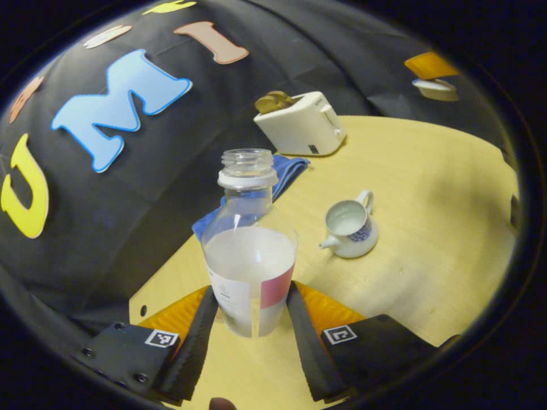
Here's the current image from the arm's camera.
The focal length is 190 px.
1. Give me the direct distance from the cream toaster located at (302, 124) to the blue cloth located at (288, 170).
Roughly 13.6 centimetres
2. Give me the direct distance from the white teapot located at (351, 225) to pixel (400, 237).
Roughly 9.2 centimetres
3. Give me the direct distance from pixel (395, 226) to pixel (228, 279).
Roughly 27.1 centimetres
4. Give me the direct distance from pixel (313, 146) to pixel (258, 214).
Roughly 39.9 centimetres
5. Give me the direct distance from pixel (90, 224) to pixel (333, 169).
Roughly 70.1 centimetres
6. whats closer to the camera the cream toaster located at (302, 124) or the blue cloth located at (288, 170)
The cream toaster
